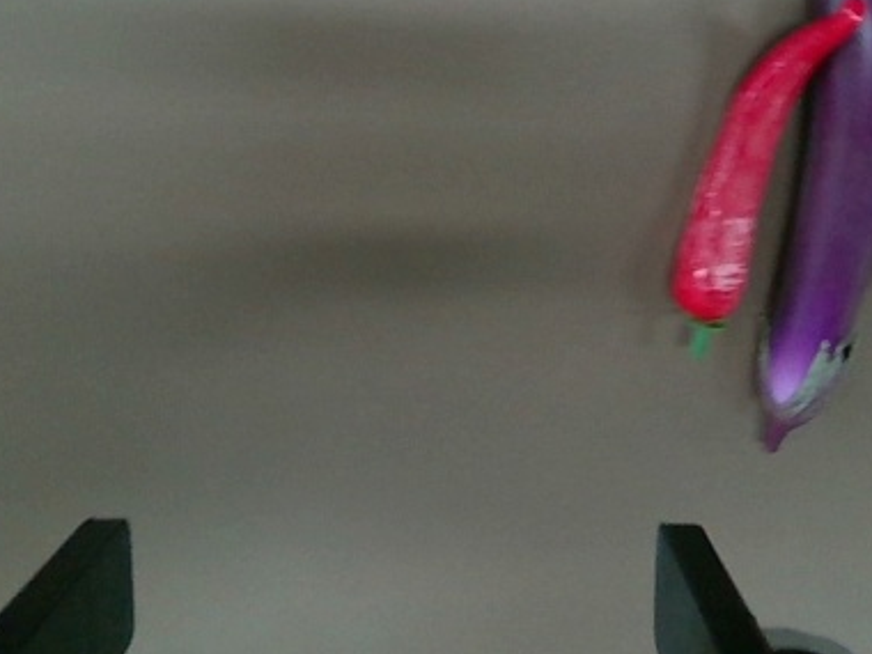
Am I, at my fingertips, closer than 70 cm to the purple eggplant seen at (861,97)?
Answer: yes
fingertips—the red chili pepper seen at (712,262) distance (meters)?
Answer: roughly 0.28 m
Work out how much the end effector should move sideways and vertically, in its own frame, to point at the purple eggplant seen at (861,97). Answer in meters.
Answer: right 0.18 m and up 0.09 m
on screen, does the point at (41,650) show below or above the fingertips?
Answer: below
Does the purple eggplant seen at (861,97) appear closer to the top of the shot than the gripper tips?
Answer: yes
